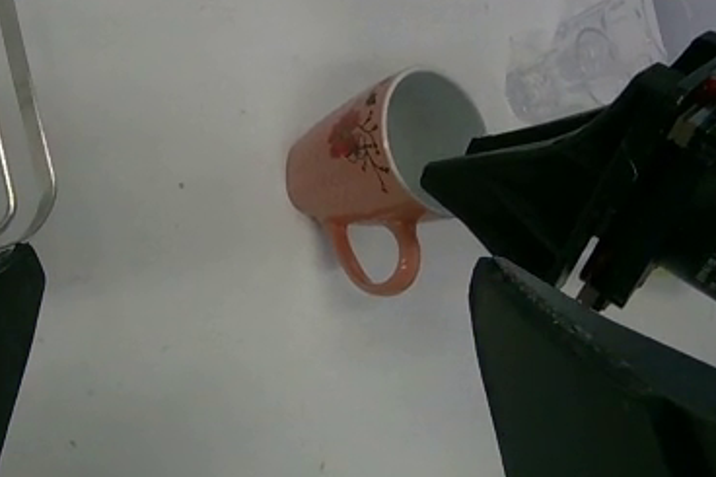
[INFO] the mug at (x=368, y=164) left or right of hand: Right
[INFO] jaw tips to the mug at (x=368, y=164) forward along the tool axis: 16.9 cm
